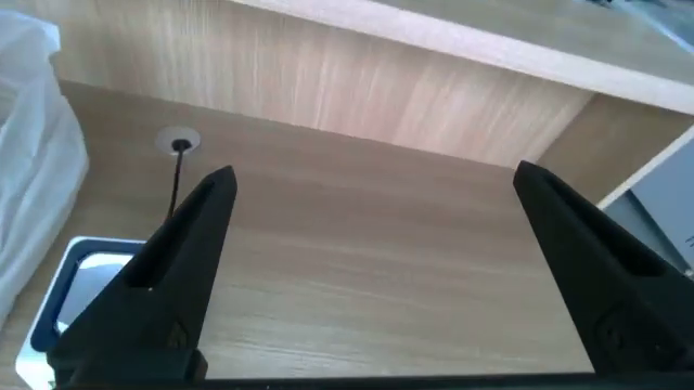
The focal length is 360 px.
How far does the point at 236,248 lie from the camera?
0.404m

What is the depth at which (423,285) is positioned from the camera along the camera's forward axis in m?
0.434

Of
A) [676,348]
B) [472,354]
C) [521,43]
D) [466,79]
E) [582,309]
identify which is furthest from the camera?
[466,79]

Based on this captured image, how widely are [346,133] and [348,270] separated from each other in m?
0.251

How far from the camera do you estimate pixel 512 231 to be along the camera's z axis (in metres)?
0.539

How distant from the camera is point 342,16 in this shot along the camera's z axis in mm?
280

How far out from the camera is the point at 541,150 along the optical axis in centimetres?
61.0

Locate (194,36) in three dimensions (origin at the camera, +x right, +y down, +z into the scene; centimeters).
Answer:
(-19.6, -20.7, 46.1)

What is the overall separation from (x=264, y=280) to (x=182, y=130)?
261mm

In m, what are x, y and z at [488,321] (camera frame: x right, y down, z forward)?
(0.176, 0.156, 0.423)

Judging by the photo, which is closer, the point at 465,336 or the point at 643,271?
the point at 643,271

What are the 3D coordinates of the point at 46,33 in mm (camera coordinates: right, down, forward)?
(-286, -154, 336)

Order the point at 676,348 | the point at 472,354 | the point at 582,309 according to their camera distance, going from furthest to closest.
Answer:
the point at 472,354, the point at 582,309, the point at 676,348

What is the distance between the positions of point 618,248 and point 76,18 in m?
0.598

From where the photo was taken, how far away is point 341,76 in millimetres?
501

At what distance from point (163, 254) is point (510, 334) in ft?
1.453

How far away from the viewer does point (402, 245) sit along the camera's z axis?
466mm

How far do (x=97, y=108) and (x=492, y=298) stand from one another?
595 millimetres

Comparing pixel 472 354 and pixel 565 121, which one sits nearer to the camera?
pixel 472 354

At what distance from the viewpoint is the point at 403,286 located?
42.5cm

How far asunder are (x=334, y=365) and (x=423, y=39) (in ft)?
1.038

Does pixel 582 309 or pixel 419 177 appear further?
pixel 419 177

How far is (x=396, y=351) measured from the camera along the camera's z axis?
37.2 cm
